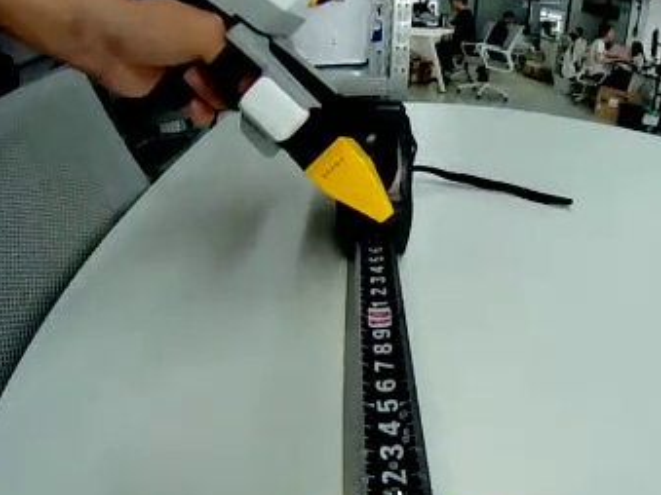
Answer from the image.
camera depth of the spot at (455, 160) - 38.6cm.
depth reading for the extended blade at (383, 365) - 16.2cm.
the spot at (408, 490) z-depth - 11.0cm.
distance camera to the spot at (465, 76) - 431.4cm.
foreground pick, the spot at (137, 423) vs the spot at (443, 65) - The spot at (137, 423).
depth at the spot at (564, 73) - 442.4cm.
the spot at (488, 363) depth from viewpoint - 17.3cm.
